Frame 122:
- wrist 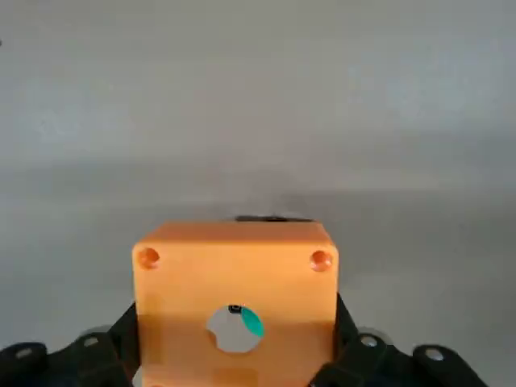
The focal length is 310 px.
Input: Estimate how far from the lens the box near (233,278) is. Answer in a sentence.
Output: The photo places the box near (233,278) at a depth of 115 mm.
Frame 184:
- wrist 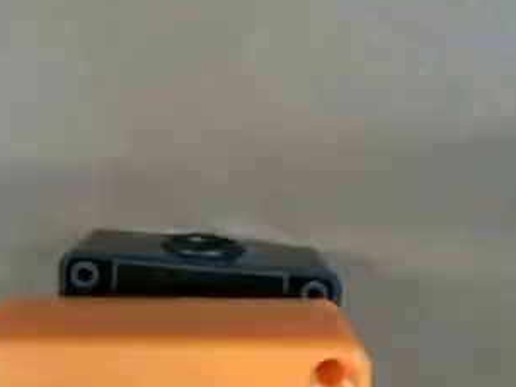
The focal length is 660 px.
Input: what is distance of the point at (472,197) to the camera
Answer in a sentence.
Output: The point at (472,197) appears at a camera distance of 194 mm.
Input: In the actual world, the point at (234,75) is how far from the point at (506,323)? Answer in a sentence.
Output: The real-world distance between the point at (234,75) and the point at (506,323) is approximately 107 mm.
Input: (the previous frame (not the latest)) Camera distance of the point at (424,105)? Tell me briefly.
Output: The depth of the point at (424,105) is 249 mm.
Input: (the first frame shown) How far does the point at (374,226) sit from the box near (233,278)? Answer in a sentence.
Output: The point at (374,226) lies at a distance from the box near (233,278) of about 191 mm.
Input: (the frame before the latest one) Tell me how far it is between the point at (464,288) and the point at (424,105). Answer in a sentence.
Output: In the real scene, the point at (464,288) and the point at (424,105) are separated by 169 mm, point to point.
